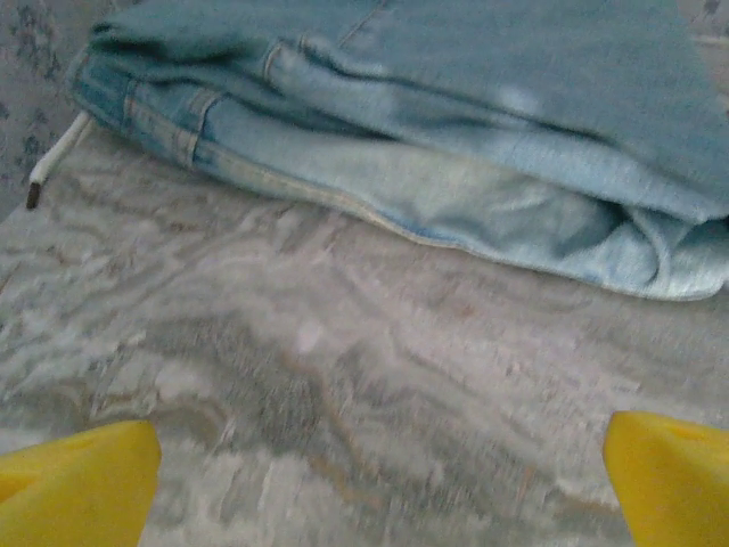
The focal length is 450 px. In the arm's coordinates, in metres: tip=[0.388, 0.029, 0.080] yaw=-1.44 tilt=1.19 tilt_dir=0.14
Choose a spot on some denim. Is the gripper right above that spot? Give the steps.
Denim: pixel (548, 137)
Where the gripper would land: (377, 522)
Error right in the image: about 0.072 m
Error up in the image: about 0.131 m
Image right, in the arm's axes = (cos(yaw), sin(yaw)) = (cos(-1.44), sin(-1.44)) = (0.130, -0.991)
Image up, in the arm's axes = (-sin(yaw), cos(yaw)) = (0.991, 0.130)
Move = error right * image right + error up * image up = 0.072 * (0.130, -0.991) + 0.131 * (0.991, 0.130) = (0.139, -0.054) m
New position = tip + move = (0.388, 0.029) + (0.139, -0.054) = (0.527, -0.025) m
Distance to move = sqrt(0.139^2 + (-0.054)^2) = 0.149 m
Lined up (within 0.02 m)? 0.149 >= 0.02, so no
